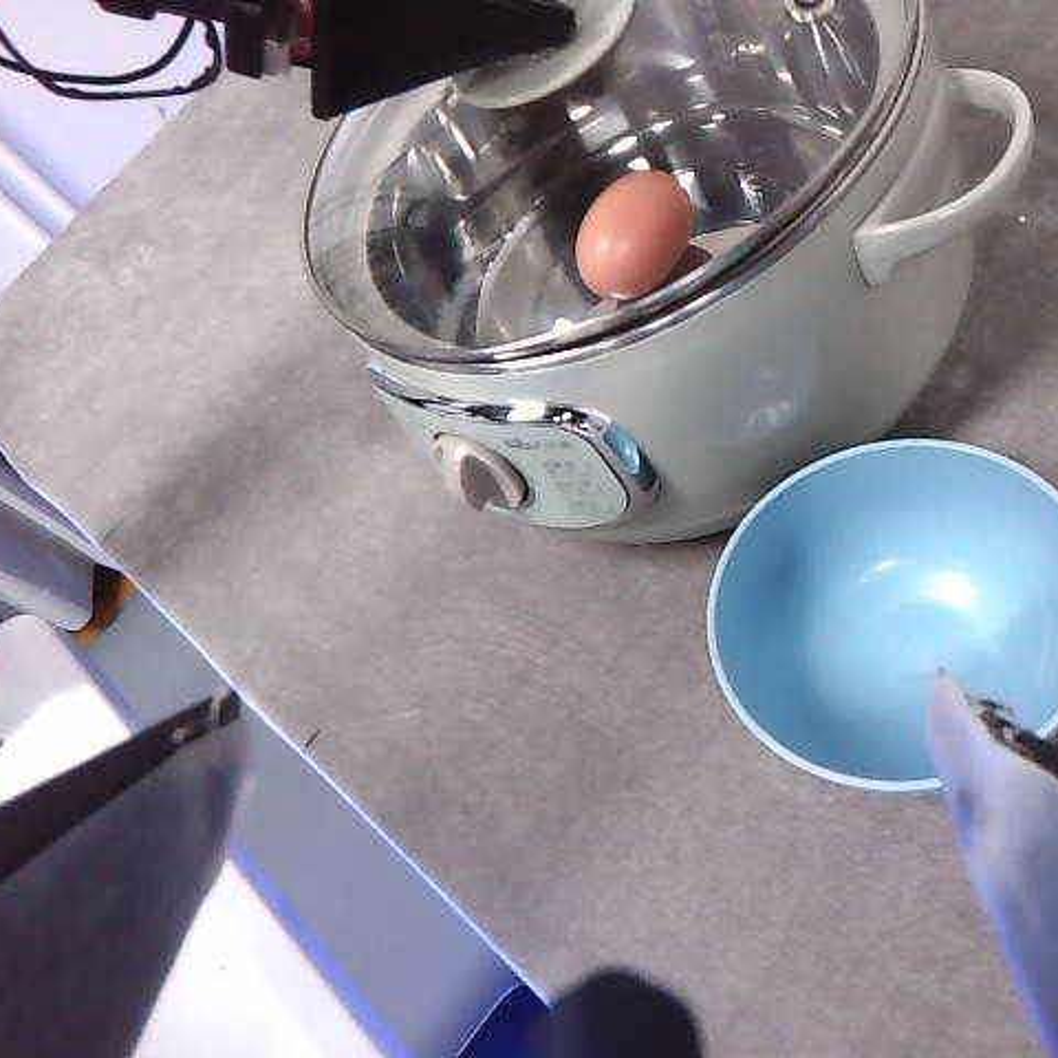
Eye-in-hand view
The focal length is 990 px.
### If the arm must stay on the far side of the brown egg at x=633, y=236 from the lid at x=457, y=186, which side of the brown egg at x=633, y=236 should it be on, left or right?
right

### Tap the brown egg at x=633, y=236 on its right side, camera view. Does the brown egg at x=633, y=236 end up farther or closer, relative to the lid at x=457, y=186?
closer

